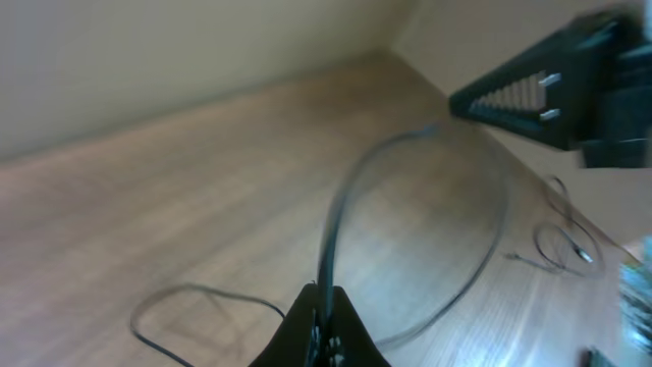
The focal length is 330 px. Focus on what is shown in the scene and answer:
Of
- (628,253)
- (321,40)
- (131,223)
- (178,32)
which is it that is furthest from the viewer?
(628,253)

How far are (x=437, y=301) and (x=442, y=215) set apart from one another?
0.177 metres

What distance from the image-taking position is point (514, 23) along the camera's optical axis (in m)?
0.767

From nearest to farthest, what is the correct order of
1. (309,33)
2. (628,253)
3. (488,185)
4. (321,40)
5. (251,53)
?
(251,53), (309,33), (321,40), (488,185), (628,253)

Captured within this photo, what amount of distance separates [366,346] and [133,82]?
1.595 ft

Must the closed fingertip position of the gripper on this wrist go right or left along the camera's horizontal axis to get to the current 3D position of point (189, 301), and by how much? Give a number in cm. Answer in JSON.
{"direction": "left", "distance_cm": 15.5}

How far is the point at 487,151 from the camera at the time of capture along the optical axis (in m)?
0.834

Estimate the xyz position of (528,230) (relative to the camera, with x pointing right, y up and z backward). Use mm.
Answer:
(432, -100, -703)

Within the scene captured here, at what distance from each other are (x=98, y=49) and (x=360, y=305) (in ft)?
1.472

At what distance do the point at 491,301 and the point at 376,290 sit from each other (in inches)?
8.62

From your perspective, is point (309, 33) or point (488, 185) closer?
point (309, 33)

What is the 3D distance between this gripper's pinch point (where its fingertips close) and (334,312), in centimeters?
2.1

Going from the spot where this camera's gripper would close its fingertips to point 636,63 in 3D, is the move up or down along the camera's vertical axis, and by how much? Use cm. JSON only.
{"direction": "up", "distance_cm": 9.2}

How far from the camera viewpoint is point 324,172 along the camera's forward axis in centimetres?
57.3

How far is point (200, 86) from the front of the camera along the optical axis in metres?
0.527

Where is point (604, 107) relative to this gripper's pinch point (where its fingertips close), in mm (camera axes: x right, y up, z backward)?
(148, 74, -77)

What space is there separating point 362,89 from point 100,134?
21.12 inches

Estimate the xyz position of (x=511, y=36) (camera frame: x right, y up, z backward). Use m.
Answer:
(0.443, 0.354, -0.782)

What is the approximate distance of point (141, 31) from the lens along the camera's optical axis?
39.1 cm

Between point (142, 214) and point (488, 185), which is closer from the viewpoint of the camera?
point (142, 214)

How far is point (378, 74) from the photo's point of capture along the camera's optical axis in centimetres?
85.0

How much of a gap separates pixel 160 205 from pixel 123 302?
0.125 m

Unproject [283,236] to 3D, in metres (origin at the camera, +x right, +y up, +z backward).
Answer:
(-0.061, -0.073, -0.470)

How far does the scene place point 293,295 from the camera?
42.5 centimetres

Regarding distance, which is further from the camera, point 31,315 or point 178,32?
point 178,32

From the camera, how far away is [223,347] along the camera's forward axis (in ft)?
1.181

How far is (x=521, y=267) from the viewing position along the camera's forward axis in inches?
24.55
